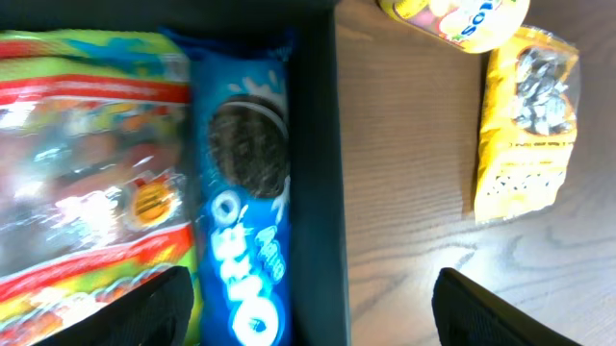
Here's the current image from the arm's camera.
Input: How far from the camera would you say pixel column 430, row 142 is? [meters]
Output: About 0.265 m.
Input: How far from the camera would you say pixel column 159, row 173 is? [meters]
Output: About 0.166 m.
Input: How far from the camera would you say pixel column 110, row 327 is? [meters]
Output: About 0.059 m.
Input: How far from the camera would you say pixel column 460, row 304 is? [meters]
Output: About 0.078 m.
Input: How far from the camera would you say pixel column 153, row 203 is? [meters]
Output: About 0.165 m.
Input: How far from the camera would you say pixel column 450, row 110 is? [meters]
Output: About 0.273 m.
